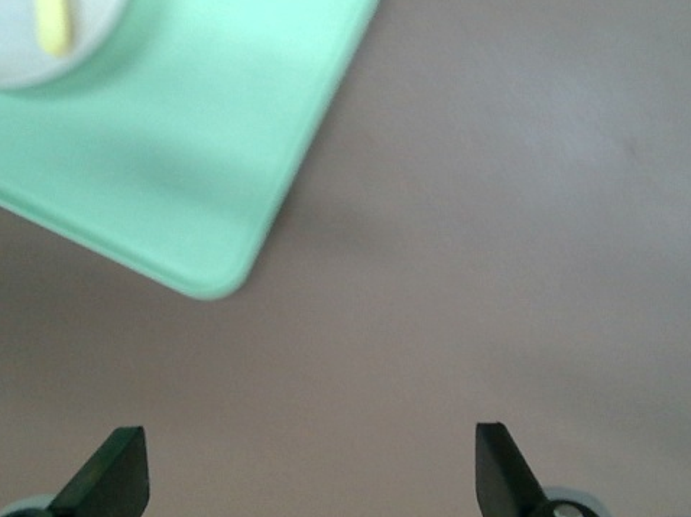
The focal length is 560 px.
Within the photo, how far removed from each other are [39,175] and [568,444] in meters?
0.433

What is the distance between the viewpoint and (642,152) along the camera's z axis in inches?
14.12

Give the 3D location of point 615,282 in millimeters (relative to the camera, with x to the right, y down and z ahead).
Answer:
(187, 16, 386)

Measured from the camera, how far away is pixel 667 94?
347 millimetres

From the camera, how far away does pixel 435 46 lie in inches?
13.68

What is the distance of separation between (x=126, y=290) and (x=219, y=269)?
7.4 cm

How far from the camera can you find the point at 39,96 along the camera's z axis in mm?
371

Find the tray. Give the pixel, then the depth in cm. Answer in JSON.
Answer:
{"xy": [200, 127], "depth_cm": 37.0}

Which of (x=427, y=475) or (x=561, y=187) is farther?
(x=427, y=475)

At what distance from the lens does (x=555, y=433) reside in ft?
1.391

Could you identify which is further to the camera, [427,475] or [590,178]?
[427,475]

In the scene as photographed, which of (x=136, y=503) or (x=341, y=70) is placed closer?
(x=136, y=503)

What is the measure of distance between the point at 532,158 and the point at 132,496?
310 millimetres

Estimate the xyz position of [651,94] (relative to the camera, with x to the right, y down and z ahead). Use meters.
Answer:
(0.195, -0.104, 0.348)

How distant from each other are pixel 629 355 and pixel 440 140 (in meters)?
0.208

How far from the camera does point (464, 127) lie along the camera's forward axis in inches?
14.22

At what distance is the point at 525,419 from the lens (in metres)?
0.422

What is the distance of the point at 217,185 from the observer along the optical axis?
1.251 ft
